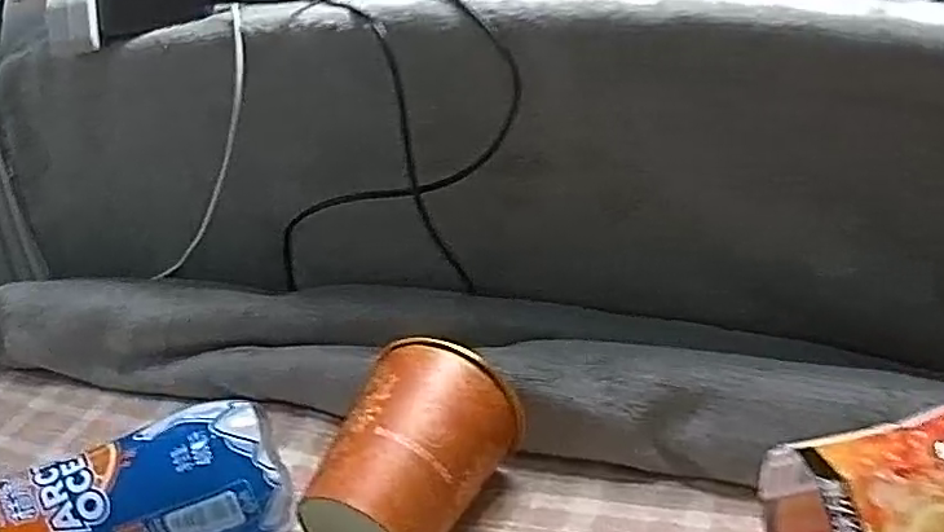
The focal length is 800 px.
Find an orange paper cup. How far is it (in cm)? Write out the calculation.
Position in the image: (435, 420)
Endpoints: (343, 424), (476, 494)
Span in the image = √((476 − 343)² + (494 − 424)²) = 150 px
Real span ≈ 6.0 cm
Depth = focal length × real span ÷ span in the image = 800 × 6.0 ÷ 150 = 32.0 cm
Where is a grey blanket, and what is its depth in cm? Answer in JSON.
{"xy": [665, 396], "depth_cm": 34.4}
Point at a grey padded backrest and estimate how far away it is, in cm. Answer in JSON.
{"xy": [923, 187], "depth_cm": 31.1}
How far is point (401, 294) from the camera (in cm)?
40.3
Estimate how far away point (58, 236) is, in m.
0.473
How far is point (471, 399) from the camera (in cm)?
32.0
